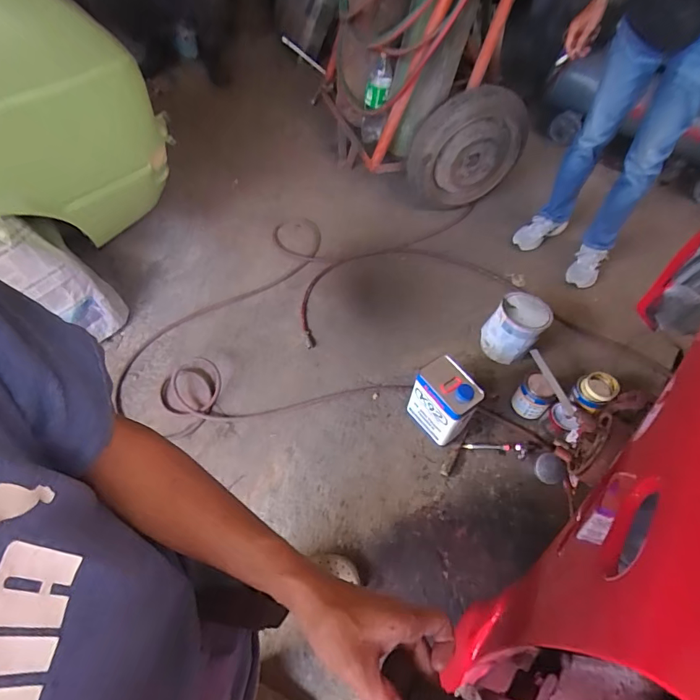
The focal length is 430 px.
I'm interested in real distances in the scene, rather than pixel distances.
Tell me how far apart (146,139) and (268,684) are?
154.0cm

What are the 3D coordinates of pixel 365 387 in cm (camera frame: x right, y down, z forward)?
(5.5, 13.2, 151.3)

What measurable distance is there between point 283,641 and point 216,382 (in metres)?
0.799

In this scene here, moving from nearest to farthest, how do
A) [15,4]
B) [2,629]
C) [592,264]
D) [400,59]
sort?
[2,629] → [15,4] → [400,59] → [592,264]

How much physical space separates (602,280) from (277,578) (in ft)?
6.421

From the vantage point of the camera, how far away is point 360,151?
202.1 centimetres

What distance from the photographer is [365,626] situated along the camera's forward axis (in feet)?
0.996

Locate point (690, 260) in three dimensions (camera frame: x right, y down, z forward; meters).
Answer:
(0.649, -0.171, 0.819)

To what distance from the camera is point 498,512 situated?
4.175 ft

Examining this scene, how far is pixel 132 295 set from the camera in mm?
1707

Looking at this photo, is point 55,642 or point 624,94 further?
point 624,94

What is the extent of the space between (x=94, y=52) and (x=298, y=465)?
49.33 inches

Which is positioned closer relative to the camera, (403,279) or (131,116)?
(131,116)

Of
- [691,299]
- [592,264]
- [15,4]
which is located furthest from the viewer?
[592,264]

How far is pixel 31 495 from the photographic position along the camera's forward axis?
0.215m

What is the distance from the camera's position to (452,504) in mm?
1292

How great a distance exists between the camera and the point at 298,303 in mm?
1654

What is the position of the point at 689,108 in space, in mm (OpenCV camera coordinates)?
(973, -691, 1231)

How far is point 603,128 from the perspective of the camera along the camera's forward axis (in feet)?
4.660

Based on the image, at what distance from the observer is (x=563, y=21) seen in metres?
1.868

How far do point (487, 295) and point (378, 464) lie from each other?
0.803 m

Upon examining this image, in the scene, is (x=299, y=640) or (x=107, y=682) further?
(x=299, y=640)

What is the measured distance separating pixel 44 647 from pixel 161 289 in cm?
167.8
